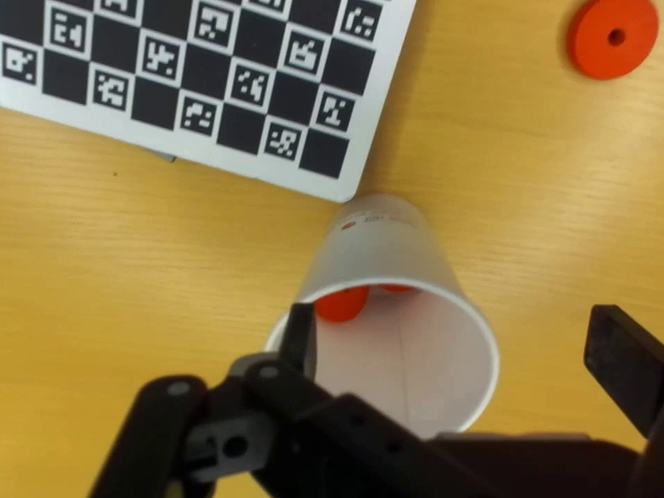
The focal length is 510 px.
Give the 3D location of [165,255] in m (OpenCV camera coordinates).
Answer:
(-0.096, 0.004, 0.299)

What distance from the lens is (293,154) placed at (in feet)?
0.798

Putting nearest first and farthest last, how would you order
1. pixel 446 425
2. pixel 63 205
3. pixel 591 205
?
pixel 446 425 < pixel 591 205 < pixel 63 205

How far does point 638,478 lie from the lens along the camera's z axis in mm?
73

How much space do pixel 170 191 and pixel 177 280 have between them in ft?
0.186

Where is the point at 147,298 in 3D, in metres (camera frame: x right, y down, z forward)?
(-0.112, 0.030, 0.314)

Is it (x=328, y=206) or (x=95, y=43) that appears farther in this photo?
(x=328, y=206)

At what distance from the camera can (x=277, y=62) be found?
227 millimetres

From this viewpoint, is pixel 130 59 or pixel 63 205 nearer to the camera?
pixel 130 59

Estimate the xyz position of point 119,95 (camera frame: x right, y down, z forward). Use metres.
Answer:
(-0.096, -0.070, 0.236)

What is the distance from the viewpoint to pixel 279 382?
0.365 ft

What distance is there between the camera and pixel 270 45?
224mm

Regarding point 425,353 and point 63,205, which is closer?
point 425,353

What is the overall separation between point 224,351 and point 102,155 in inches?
5.43

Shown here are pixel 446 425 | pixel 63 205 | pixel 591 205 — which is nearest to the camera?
pixel 446 425

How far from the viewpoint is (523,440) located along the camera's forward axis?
3.71 inches

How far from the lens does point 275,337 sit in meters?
0.183

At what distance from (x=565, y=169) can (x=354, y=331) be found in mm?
139

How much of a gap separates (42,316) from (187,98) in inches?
7.17

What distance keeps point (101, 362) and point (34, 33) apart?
0.203 m

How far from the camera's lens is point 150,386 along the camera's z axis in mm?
110

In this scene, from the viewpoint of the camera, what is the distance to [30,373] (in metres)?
0.347

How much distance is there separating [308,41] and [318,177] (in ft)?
0.201
